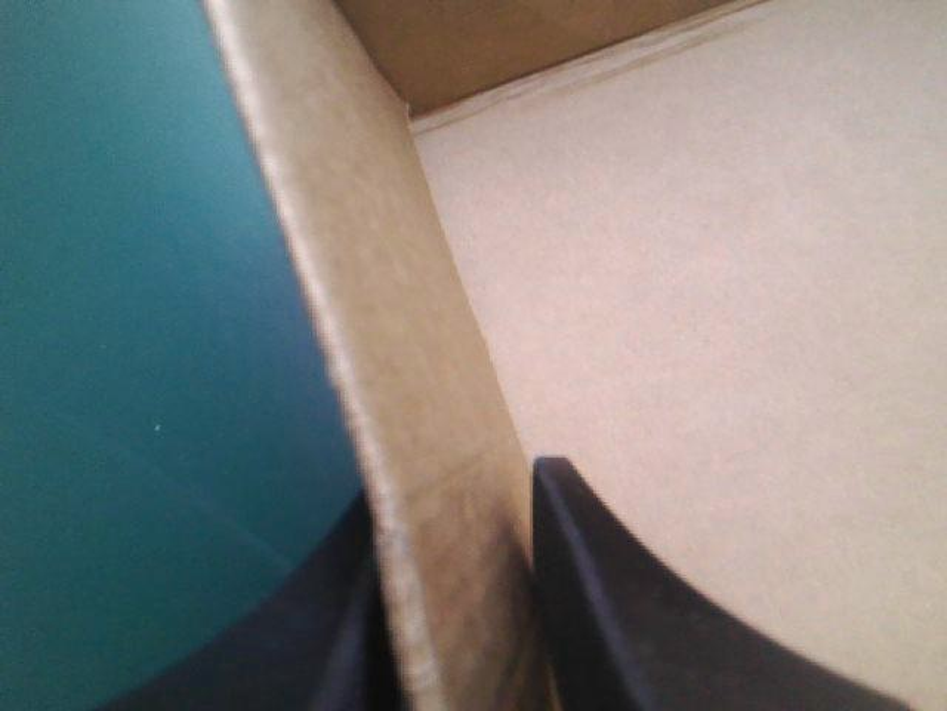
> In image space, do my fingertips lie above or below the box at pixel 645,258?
Below
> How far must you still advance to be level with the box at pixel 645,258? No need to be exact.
6 centimeters
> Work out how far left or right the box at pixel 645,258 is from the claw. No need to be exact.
Right 4 centimeters
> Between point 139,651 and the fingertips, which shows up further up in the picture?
The fingertips
